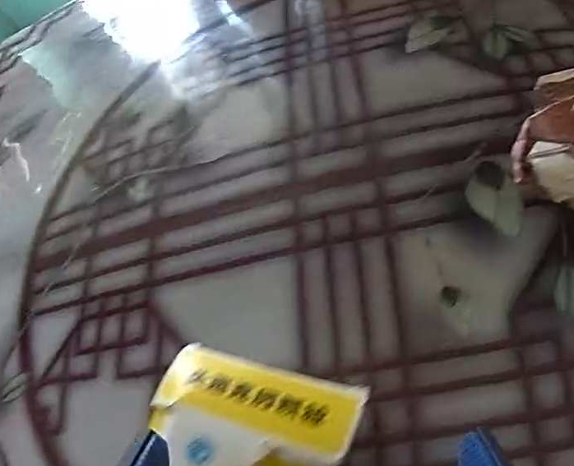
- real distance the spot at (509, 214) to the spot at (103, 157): 27.6 centimetres
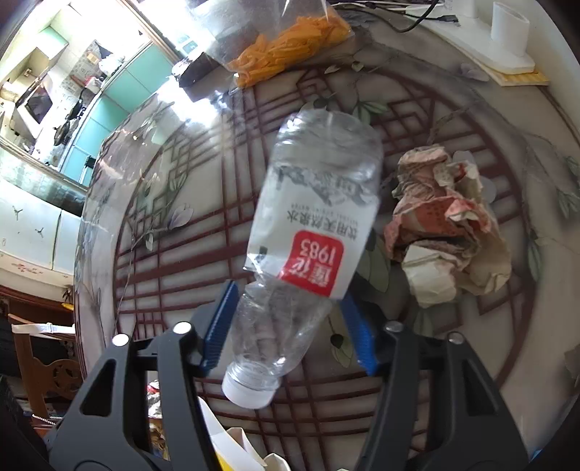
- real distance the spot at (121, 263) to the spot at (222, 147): 19.2 centimetres
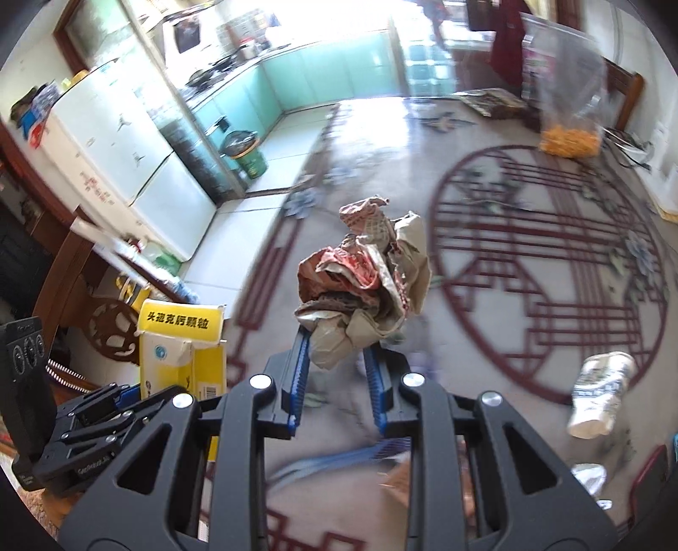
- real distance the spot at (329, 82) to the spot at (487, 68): 192.6 centimetres
